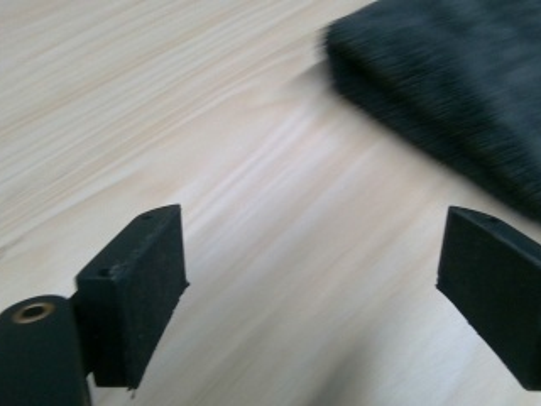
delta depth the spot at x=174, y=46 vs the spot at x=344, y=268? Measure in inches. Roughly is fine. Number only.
3

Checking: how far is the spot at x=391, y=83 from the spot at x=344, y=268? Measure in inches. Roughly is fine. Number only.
4

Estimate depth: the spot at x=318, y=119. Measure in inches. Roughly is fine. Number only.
8

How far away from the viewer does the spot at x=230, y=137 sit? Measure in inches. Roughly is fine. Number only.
7

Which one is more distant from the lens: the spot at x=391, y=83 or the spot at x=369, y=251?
spot at x=391, y=83

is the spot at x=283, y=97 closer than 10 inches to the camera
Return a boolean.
True

